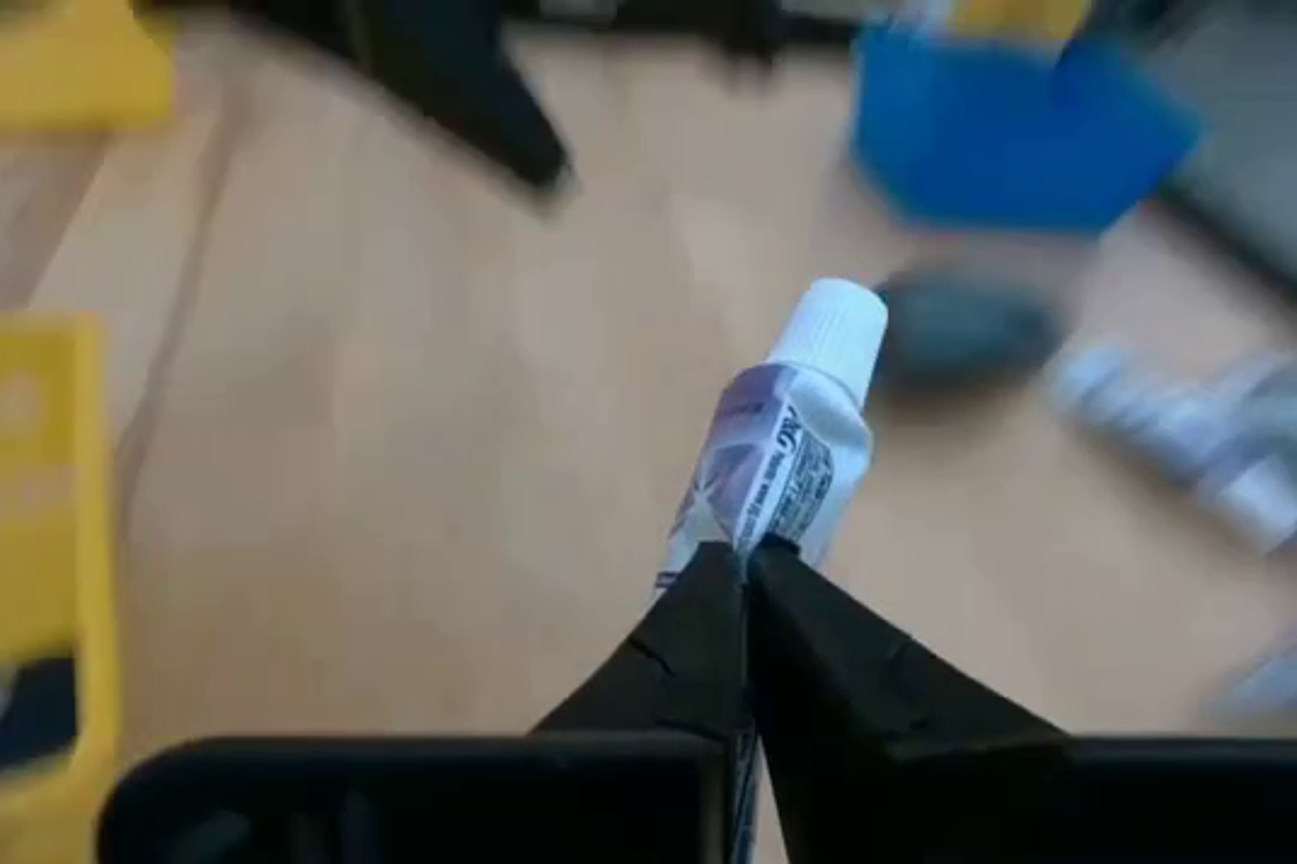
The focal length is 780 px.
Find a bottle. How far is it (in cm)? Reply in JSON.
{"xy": [1169, 422], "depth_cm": 27.4}
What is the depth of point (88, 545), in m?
0.135
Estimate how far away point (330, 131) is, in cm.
35.8
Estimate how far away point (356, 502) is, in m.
0.215
